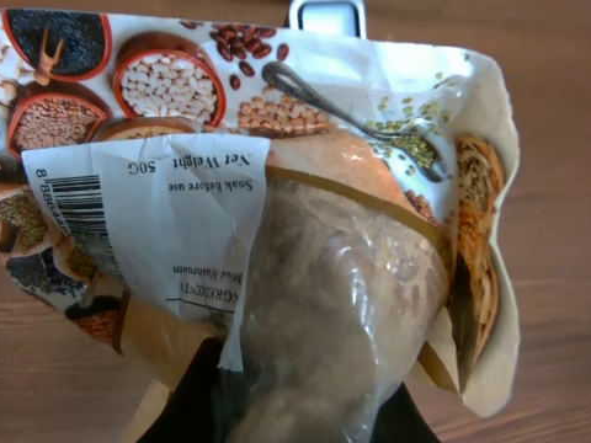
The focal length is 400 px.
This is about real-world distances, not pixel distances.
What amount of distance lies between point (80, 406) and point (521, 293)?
1.833 feet

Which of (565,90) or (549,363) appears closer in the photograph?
(549,363)

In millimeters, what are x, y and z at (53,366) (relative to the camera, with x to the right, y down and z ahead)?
(-258, 155, 408)

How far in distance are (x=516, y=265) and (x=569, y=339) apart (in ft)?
0.403

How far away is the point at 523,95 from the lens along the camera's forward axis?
1.978 ft

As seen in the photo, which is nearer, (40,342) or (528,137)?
(40,342)

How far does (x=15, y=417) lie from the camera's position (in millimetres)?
392

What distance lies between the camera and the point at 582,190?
0.601 meters

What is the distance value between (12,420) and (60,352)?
0.260 ft

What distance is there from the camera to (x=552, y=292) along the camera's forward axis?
22.18 inches

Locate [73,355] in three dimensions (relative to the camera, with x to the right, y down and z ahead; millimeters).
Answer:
(-240, 144, 414)

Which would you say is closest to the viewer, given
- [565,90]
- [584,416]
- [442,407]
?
[442,407]

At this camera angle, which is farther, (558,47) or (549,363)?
(558,47)

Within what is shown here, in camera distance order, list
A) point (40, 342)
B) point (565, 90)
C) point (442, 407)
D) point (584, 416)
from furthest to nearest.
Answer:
point (565, 90) → point (584, 416) → point (442, 407) → point (40, 342)

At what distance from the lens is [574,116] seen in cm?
61.8

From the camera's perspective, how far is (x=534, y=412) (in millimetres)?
530

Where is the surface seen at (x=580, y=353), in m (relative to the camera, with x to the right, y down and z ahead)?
(0.384, 0.179, 0.559)

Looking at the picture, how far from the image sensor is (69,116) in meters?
0.080

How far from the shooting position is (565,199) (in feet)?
1.941

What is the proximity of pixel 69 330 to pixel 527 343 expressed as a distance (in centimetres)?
56.6

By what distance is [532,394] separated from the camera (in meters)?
0.533

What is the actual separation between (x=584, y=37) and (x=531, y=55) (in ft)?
0.349
